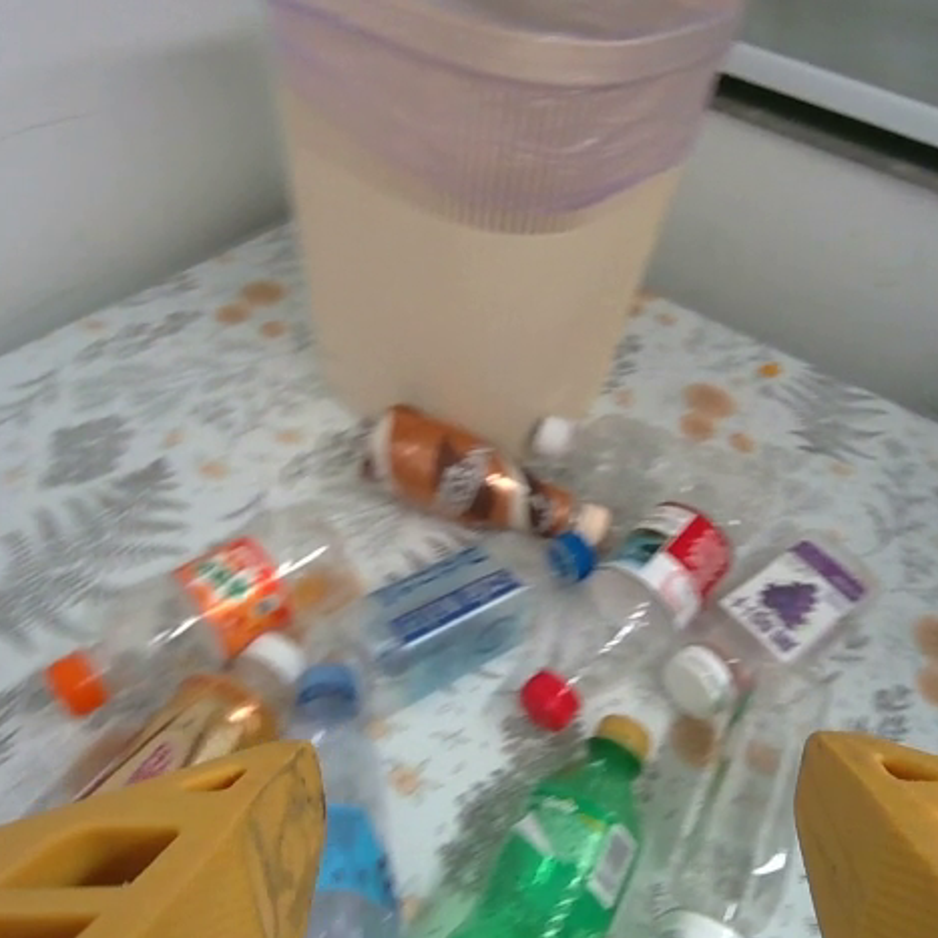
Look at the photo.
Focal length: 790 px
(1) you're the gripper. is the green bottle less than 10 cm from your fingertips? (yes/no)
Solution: no
